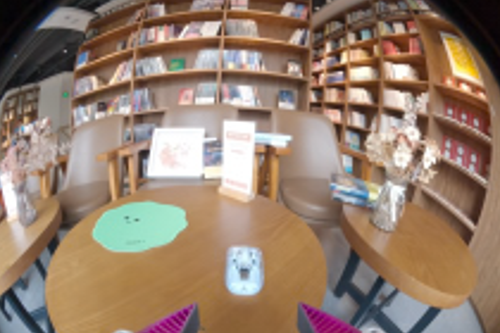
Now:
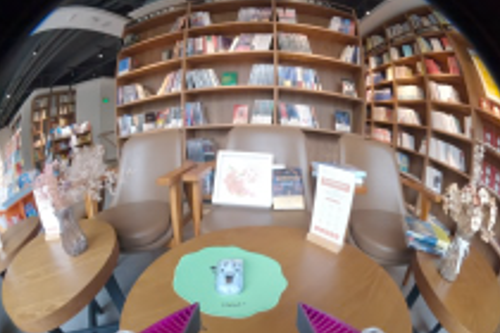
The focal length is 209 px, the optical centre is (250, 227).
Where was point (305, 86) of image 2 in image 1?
[250, 68]
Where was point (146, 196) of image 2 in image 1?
[92, 177]
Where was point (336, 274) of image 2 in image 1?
[240, 218]
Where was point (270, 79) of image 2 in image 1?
[215, 63]
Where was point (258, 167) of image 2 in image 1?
[190, 141]
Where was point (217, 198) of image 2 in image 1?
[152, 172]
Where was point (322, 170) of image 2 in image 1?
[227, 125]
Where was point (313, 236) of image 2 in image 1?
[224, 189]
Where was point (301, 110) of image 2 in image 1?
[243, 91]
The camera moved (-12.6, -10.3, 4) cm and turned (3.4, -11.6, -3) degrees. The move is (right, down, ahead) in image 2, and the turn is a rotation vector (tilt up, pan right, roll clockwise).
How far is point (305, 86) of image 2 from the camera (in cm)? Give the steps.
In image 1: (250, 68)
Lens distortion: too large to triangulate
Depth ≈ 155.7 cm
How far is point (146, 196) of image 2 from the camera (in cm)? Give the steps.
In image 1: (92, 177)
Lens distortion: too large to triangulate
Depth ≈ 115.5 cm
